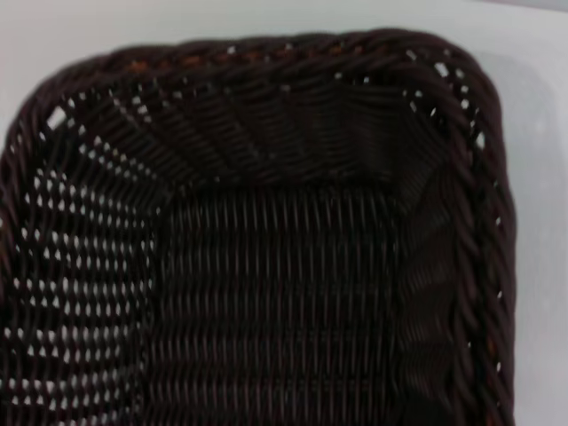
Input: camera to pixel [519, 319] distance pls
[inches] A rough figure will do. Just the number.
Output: 11
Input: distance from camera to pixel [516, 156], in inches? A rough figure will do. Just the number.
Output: 12
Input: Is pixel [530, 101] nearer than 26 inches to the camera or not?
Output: yes
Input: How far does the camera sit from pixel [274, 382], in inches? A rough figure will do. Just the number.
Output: 12
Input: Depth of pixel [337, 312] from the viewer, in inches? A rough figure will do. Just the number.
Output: 12
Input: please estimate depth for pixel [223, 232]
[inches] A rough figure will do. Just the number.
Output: 13
